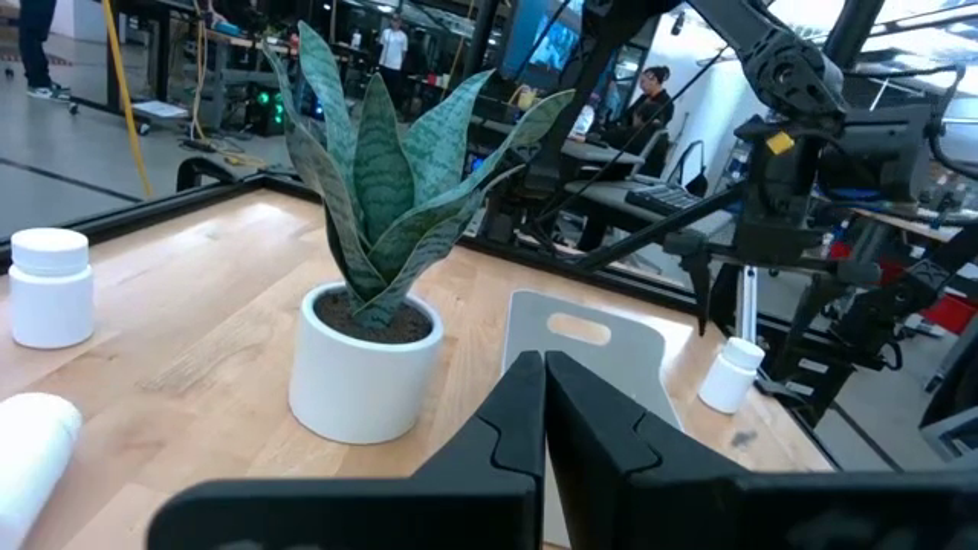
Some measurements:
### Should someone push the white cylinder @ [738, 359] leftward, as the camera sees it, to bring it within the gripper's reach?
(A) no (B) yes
(B) yes

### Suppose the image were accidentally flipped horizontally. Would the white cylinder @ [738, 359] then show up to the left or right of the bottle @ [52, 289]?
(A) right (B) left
(B) left

